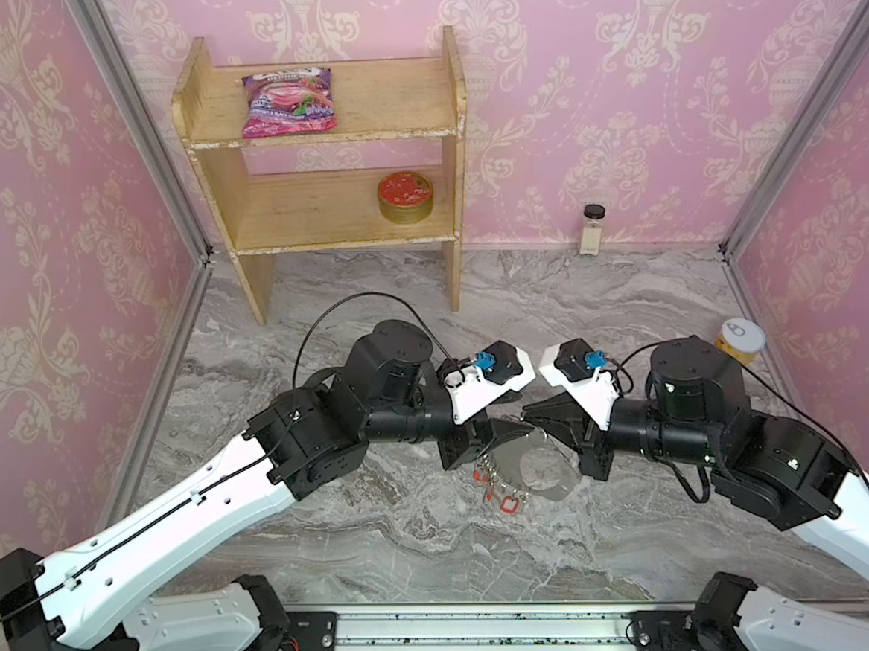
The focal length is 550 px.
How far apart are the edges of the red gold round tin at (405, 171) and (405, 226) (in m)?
0.105
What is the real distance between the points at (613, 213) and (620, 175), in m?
0.095
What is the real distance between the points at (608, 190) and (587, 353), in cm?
72.4
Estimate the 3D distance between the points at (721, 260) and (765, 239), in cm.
10.3
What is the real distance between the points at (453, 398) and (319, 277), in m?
0.705
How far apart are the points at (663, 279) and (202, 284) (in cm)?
99.0
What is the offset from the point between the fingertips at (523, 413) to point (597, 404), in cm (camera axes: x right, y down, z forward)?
6.6, -2.2, -6.2
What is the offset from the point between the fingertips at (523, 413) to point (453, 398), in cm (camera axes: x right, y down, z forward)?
-8.0, -2.8, -6.6
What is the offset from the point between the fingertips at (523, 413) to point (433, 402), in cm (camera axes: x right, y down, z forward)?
-10.0, -2.6, -7.6
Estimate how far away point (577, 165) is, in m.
1.108
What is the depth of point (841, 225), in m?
0.951
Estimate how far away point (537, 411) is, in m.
0.608
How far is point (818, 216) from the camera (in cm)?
100.2
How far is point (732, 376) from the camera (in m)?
0.460
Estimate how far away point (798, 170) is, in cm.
106.1
